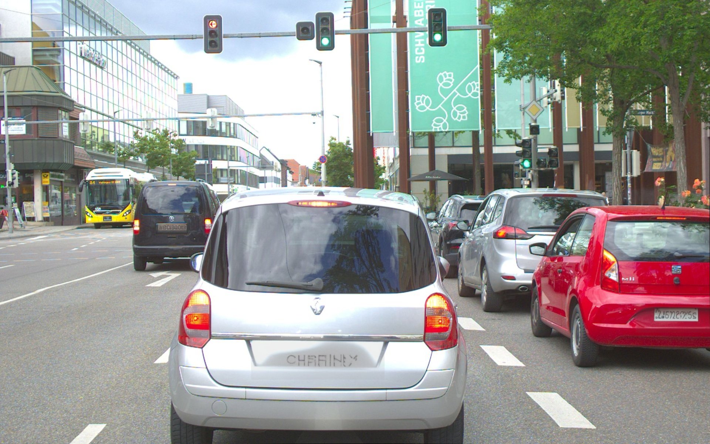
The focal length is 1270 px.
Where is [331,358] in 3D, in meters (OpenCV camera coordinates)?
(-0.11, 0.74, 6.67)

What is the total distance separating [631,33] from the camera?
70.7ft

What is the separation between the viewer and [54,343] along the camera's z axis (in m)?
12.9

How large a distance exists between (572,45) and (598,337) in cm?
1466

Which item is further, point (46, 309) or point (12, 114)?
point (12, 114)

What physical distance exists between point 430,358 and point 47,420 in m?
3.24

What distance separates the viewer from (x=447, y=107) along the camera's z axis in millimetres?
64813

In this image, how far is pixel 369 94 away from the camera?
212 feet

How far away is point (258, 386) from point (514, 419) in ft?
9.01

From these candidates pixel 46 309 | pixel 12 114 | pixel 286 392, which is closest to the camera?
pixel 286 392

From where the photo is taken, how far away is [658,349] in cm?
1096

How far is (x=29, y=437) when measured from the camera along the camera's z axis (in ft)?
26.2

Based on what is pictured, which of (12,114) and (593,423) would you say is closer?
(593,423)

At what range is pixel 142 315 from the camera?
16.1 meters

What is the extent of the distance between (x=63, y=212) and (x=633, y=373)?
66.0m

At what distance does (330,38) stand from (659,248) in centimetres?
2425

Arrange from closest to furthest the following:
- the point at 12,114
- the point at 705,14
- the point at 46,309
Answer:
the point at 46,309
the point at 705,14
the point at 12,114

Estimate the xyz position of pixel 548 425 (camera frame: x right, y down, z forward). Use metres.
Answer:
(1.32, 1.39, 8.49)

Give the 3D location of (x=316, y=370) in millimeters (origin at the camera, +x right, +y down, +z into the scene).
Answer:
(-190, 806, 6720)

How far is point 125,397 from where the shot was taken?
372 inches

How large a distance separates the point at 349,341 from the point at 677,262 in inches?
208

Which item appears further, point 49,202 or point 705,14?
point 49,202

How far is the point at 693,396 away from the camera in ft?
32.7
